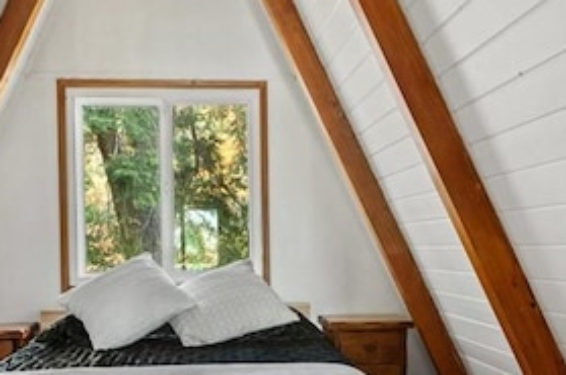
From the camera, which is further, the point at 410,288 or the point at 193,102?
the point at 193,102

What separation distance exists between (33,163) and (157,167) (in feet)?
2.29

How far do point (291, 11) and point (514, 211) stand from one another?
5.03 feet

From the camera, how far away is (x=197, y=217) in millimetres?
3646

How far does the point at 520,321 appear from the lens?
78.7 inches

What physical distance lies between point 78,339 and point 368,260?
1.73 metres

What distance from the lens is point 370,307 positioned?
361 cm

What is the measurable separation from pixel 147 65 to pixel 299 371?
7.22 feet

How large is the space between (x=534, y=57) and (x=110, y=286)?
214cm

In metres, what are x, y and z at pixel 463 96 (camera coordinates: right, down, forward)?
(0.54, -0.27, 1.88)

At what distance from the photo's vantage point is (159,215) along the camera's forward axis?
362cm

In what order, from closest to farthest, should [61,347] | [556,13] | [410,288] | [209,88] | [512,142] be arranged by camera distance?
[556,13] < [512,142] < [61,347] < [410,288] < [209,88]

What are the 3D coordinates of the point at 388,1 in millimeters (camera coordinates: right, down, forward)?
(320, -564, 1930)

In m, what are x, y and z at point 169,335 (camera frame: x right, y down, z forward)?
(-0.52, 0.68, 2.75)

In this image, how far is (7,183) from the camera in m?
3.47

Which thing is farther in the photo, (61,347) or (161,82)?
(161,82)

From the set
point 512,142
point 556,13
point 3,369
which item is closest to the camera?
point 556,13

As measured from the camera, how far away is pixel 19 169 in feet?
11.4

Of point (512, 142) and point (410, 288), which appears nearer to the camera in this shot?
point (512, 142)

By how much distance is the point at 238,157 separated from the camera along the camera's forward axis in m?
3.68

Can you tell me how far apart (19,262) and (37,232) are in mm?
201

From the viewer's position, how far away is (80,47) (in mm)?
3545

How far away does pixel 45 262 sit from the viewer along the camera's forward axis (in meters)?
3.46
